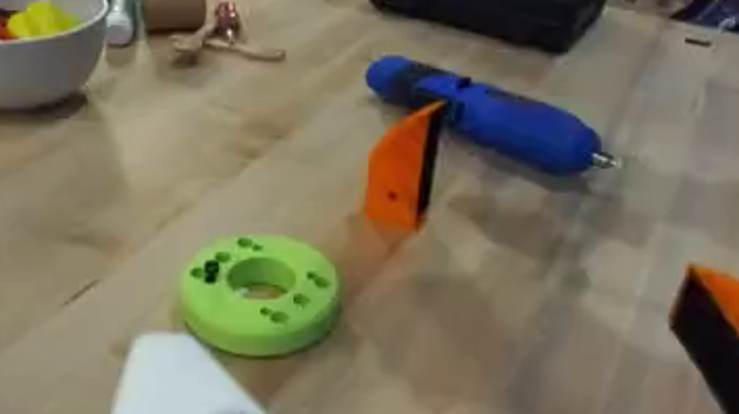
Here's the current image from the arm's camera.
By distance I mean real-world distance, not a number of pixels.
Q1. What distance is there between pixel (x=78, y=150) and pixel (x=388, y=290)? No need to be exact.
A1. Around 27 centimetres

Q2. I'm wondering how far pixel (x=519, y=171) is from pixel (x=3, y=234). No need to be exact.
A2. Around 37 centimetres

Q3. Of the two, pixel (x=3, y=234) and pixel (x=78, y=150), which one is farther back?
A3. Pixel (x=78, y=150)

